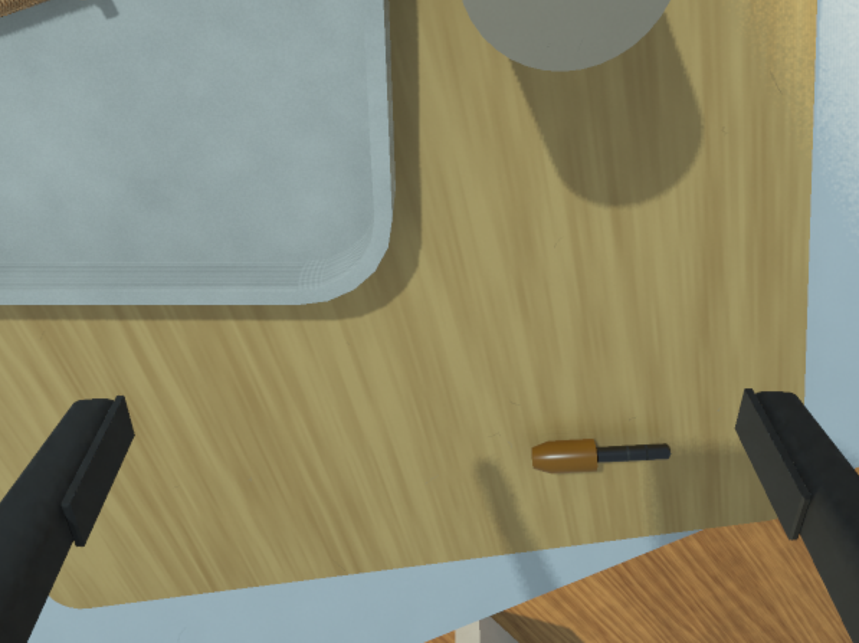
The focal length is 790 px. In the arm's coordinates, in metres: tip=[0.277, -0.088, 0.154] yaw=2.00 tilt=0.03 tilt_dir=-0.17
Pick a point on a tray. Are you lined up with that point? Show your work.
Tray: pixel (148, 87)
Spot straight below the gripper: (438, 63)
Offset right in the image ≈ -0.091 m
Offset up in the image ≈ -0.006 m
Image right, in the arm's axes = (cos(yaw), sin(yaw)) = (cos(2.00), sin(2.00)) = (-0.416, 0.909)
Image up, in the arm's axes = (-sin(yaw), cos(yaw)) = (-0.909, -0.416)
Move = offset right · image right + offset up · image up = -0.091 · (-0.416, 0.909) + (-0.006) · (-0.909, -0.416) = (0.043, -0.080) m
Goal = tip + move = (0.277, -0.088) + (0.043, -0.080) = (0.320, -0.168) m
Distance to move = √(0.043² + (-0.080)²) = 0.091 m
Lined up (within 0.02 m)? 0.091 ≥ 0.02, so no
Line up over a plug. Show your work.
Plug: pixel (589, 455)
Spot straight below the gripper: (438, 63)
Offset right in the image ≈ 0.060 m
Offset up in the image ≈ -0.157 m
Image right, in the arm's axes = (cos(yaw), sin(yaw)) = (cos(2.00), sin(2.00)) = (-0.416, 0.909)
Image up, in the arm's axes = (-sin(yaw), cos(yaw)) = (-0.909, -0.416)
Move = offset right · image right + offset up · image up = 0.060 · (-0.416, 0.909) + (-0.157) · (-0.909, -0.416) = (0.118, 0.120) m
Goal = tip + move = (0.277, -0.088) + (0.118, 0.120) = (0.395, 0.032) m
Distance to move = √(0.118² + 0.120²) = 0.168 m
Lined up to begin with (within 0.02 m)? 0.168 ≥ 0.02, so no
